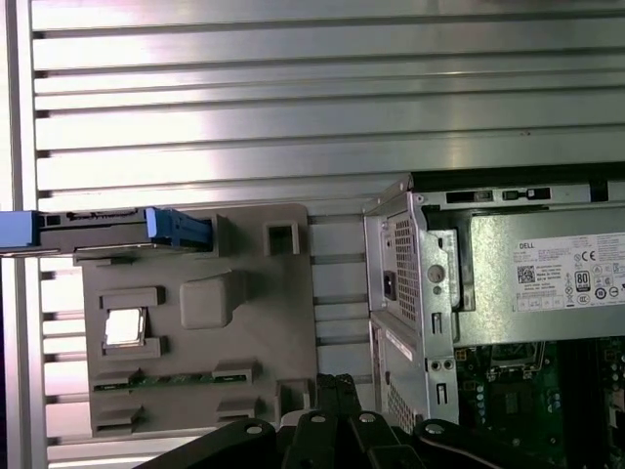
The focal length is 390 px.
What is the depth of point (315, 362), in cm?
37.2
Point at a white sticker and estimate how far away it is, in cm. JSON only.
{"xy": [571, 271], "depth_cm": 22.6}
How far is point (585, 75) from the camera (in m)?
0.394
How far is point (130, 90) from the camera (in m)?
0.381
